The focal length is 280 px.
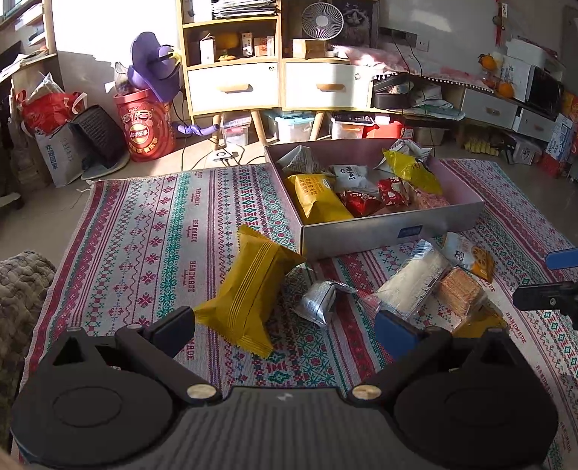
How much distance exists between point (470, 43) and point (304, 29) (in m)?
1.040

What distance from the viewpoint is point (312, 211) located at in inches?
10.91

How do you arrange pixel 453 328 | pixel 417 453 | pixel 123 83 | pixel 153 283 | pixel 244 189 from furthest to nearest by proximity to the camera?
pixel 123 83, pixel 244 189, pixel 153 283, pixel 453 328, pixel 417 453

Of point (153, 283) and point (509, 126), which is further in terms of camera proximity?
point (509, 126)

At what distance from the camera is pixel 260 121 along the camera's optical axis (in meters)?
1.162

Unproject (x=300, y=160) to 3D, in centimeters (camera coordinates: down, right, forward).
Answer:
(-9.5, 1.5, 35.1)

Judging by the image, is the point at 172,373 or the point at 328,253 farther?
the point at 328,253

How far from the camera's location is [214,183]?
392 mm

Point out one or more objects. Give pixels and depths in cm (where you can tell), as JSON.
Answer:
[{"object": "small silver pack", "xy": [320, 301], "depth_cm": 22.7}, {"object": "white-and-orange biscuit pack", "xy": [470, 255], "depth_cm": 26.9}, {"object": "shallow cardboard box", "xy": [388, 233], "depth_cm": 28.2}, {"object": "clear long pack", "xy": [410, 282]}, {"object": "grey blanket", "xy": [15, 297]}, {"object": "big yellow pack", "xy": [252, 293], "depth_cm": 20.8}]

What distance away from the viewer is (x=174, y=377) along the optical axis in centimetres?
6.3

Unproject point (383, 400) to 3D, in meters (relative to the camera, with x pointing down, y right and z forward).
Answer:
(0.040, 0.023, 0.056)

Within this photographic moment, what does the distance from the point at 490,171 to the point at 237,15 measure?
0.981 meters

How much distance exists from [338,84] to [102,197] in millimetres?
1021

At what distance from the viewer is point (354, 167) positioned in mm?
392

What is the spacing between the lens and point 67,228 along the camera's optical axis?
0.833 metres

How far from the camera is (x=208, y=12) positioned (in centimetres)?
79.4

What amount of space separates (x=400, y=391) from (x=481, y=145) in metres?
1.813

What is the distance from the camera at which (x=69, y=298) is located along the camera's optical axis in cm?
23.2
